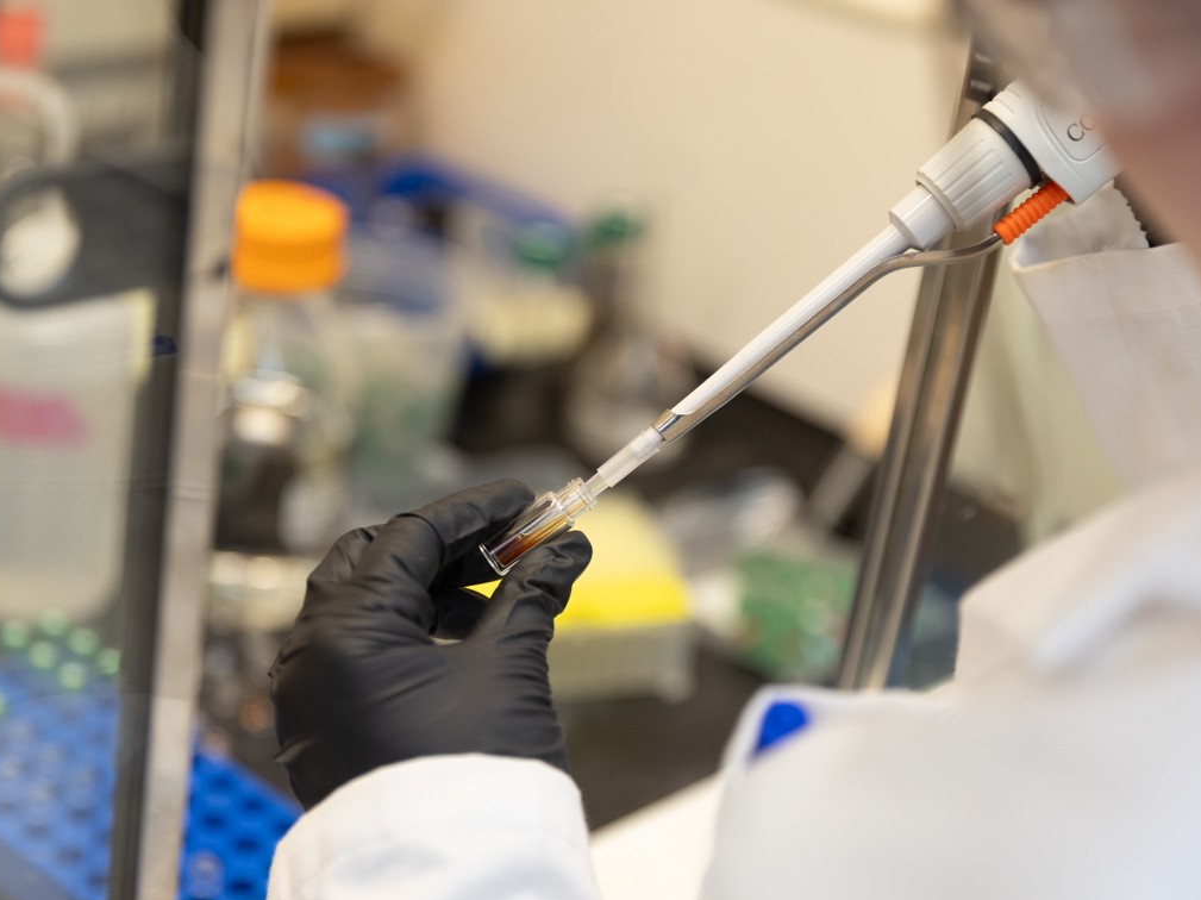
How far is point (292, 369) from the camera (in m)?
1.19
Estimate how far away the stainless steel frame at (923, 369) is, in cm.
65.0
